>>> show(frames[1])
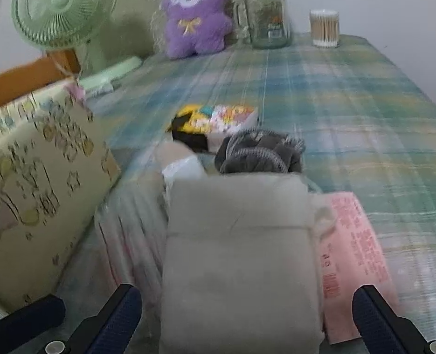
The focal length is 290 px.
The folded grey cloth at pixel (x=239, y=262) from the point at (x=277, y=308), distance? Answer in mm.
25 millimeters.
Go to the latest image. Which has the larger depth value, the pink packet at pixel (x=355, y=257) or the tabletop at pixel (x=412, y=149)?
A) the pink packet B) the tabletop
B
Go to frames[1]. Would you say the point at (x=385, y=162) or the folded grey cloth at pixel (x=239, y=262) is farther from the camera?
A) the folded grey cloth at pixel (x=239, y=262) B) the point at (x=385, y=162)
B
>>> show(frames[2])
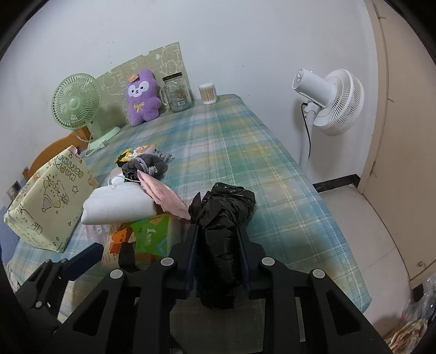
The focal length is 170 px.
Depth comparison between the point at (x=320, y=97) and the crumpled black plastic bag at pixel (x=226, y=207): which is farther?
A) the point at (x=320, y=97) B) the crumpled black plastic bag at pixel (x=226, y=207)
A
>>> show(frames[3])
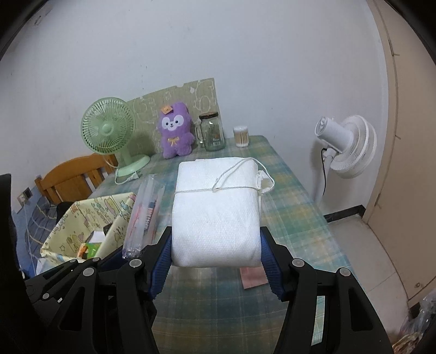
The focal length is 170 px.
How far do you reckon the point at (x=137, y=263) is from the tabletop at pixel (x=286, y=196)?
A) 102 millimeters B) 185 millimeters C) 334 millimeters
C
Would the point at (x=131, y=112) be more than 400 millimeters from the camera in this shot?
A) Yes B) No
A
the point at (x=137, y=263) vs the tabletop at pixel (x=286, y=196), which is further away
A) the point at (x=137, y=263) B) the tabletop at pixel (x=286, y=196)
B
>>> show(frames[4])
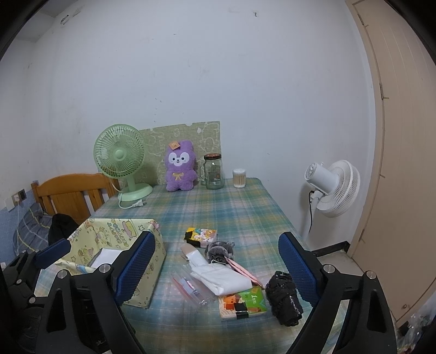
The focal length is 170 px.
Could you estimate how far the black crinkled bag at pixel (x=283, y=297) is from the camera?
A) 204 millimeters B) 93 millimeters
A
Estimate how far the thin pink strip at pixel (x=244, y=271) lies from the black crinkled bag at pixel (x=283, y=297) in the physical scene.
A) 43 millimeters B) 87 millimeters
B
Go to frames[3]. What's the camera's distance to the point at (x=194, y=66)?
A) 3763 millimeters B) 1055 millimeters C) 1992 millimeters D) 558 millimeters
D
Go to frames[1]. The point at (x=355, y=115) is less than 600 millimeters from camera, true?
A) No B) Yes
B
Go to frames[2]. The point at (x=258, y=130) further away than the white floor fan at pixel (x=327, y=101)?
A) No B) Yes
A
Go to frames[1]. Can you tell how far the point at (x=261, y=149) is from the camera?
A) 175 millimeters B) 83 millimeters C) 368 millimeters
A
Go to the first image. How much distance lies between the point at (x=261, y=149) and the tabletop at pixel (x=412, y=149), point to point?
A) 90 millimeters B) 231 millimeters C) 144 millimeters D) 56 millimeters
C
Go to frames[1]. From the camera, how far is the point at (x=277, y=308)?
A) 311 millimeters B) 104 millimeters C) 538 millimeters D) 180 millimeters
B
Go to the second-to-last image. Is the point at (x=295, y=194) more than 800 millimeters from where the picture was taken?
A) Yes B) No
B
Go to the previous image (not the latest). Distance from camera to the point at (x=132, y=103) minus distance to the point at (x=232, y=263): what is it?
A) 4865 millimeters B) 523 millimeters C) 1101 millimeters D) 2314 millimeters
B
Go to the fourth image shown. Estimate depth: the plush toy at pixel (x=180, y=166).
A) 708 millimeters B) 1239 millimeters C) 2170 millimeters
A
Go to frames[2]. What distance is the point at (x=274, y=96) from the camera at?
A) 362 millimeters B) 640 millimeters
B
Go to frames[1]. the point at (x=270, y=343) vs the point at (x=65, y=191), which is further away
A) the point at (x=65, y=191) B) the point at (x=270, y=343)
A
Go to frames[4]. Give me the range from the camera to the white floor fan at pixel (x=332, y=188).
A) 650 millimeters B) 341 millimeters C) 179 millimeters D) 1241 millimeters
A
